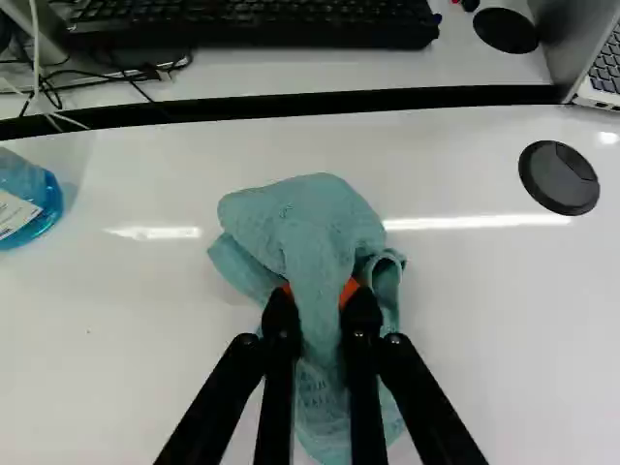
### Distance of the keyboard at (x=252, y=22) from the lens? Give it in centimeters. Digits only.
25.0

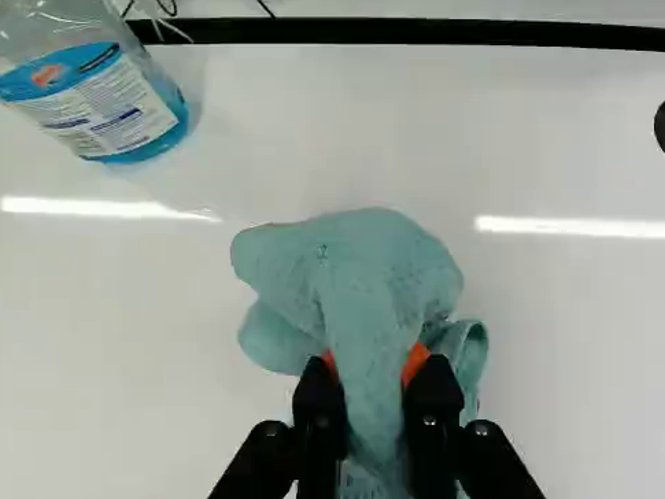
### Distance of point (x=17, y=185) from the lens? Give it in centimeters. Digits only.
37.1

